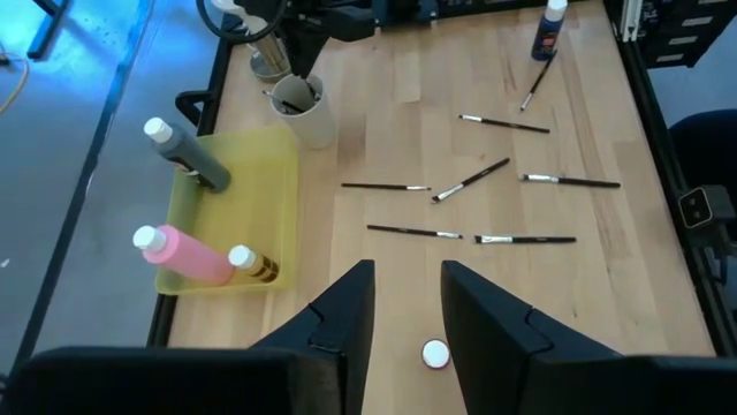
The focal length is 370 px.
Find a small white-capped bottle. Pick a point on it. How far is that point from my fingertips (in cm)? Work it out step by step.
Where the fingertips would meet: at (406, 276), depth ≈ 11.0 cm
Small white-capped bottle: at (434, 354), depth ≈ 38.9 cm
Forward = object depth − fingertip depth = 38.9 − 11.0 = 27.9 cm
Right of the fingertips ≈ 5.6 cm
Down from the fingertips ≈ 13.1 cm
Straight-line distance = √(forward² + right² + down²) = √(27.9² + 5.6² + 13.1²) = 31.3 cm
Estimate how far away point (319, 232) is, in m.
0.575
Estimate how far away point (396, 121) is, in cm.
63.0
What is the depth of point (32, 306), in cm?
160.2
